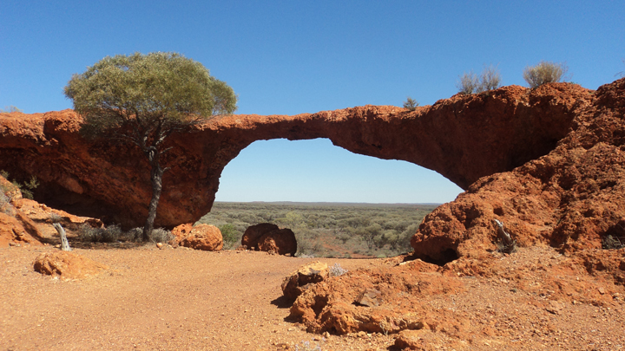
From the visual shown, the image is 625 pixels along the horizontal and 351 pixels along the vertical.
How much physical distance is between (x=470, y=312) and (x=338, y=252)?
55.2ft

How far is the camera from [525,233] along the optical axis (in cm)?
598

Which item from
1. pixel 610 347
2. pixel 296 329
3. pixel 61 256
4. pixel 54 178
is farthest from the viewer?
pixel 54 178

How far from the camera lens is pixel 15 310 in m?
4.85

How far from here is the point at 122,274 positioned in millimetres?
7566

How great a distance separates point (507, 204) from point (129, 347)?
22.0ft

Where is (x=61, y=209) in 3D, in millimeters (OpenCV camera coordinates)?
(-10851, 1462, 14844)

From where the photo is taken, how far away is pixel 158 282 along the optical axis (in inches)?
299

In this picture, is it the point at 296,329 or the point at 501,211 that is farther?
the point at 501,211

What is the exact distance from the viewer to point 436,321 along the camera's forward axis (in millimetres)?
3549

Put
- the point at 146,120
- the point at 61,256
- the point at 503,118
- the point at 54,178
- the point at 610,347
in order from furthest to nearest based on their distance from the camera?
the point at 54,178
the point at 146,120
the point at 503,118
the point at 61,256
the point at 610,347

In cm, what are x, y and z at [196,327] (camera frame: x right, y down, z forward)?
(-157, 206, 466)

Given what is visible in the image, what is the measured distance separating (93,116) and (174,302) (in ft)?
29.4

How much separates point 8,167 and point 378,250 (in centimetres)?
1921

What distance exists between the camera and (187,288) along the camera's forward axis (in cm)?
724

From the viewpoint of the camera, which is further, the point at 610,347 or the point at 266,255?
the point at 266,255

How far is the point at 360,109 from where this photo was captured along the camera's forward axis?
1352 cm

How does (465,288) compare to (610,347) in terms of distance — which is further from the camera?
(465,288)

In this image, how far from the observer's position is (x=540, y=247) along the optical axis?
224 inches

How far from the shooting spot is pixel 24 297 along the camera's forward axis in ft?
17.4

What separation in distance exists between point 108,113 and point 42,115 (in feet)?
14.8

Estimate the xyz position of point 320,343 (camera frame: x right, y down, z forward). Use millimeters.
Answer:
(87, 1767, 3607)

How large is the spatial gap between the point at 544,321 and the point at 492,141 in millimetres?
7584
